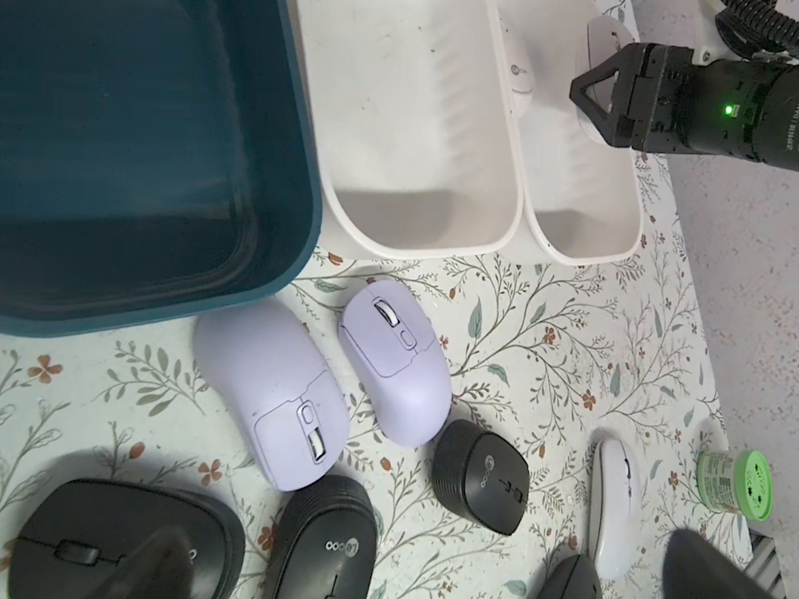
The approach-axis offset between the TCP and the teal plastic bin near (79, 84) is 21.8 centimeters.
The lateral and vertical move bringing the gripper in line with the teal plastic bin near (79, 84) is 18.9 centimeters to the left and 5.2 centimeters up.
